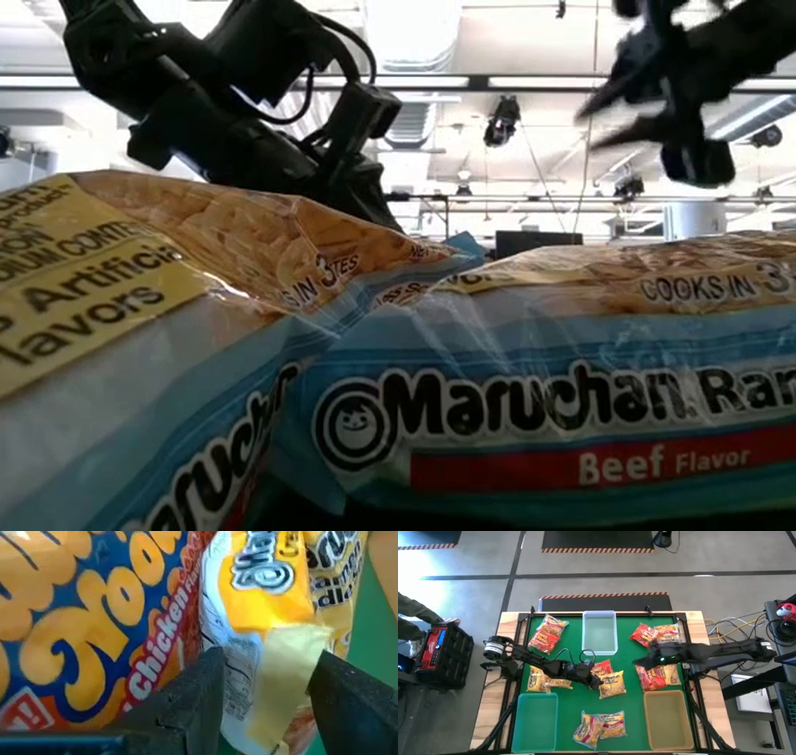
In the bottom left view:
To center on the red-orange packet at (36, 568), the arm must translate left.
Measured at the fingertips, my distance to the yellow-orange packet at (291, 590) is 2.7 centimeters.
